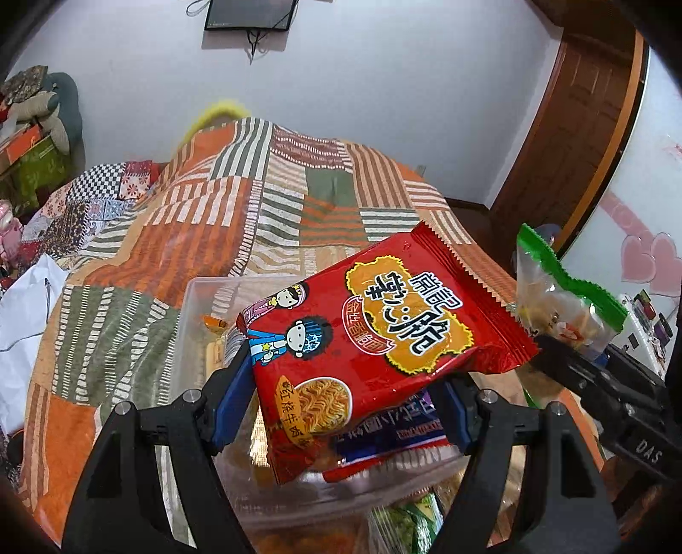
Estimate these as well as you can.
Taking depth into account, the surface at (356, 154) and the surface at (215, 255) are 43.8 cm apart.
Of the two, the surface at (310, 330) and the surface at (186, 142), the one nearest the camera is the surface at (310, 330).
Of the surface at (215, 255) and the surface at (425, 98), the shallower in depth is the surface at (215, 255).
